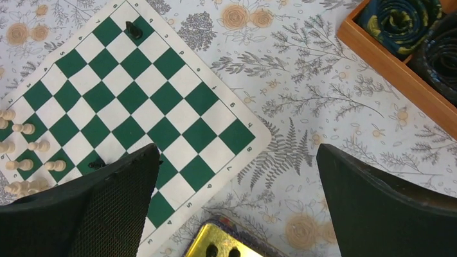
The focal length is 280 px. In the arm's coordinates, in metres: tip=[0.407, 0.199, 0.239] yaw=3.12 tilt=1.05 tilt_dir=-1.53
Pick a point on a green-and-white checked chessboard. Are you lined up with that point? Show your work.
Green-and-white checked chessboard: at (121, 93)
Going straight down, the gripper lands at: (261, 158)
Offset right in the image ≈ -0.206 m
Offset up in the image ≈ 0.098 m
Image right, in the arm's axes = (cos(yaw), sin(yaw)) = (cos(3.12), sin(3.12)) = (-1.000, 0.022)
Image up, in the arm's axes = (-sin(yaw), cos(yaw)) = (-0.022, -1.000)
Move = offset right × image right + offset up × image up = -0.206 × (-1.000, 0.022) + 0.098 × (-0.022, -1.000) = (0.204, -0.103) m
Target = tip + move = (0.407, 0.199) + (0.204, -0.103) = (0.611, 0.096) m
Distance to move = √(0.204² + (-0.103)²) = 0.229 m
Lined up (within 0.02 m)? 0.229 ≥ 0.02, so no
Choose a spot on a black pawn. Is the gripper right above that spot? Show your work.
Black pawn: at (136, 33)
Going straight down, the gripper lands at: (261, 158)
Offset right in the image ≈ -0.181 m
Offset up in the image ≈ 0.186 m
Image right, in the arm's axes = (cos(yaw), sin(yaw)) = (cos(3.12), sin(3.12)) = (-1.000, 0.022)
Image up, in the arm's axes = (-sin(yaw), cos(yaw)) = (-0.022, -1.000)
Move = offset right × image right + offset up × image up = -0.181 × (-1.000, 0.022) + 0.186 × (-0.022, -1.000) = (0.177, -0.190) m
Target = tip + move = (0.407, 0.199) + (0.177, -0.190) = (0.584, 0.009) m
Distance to move = √(0.177² + (-0.190)²) = 0.260 m
Lined up (within 0.02 m)? 0.260 ≥ 0.02, so no
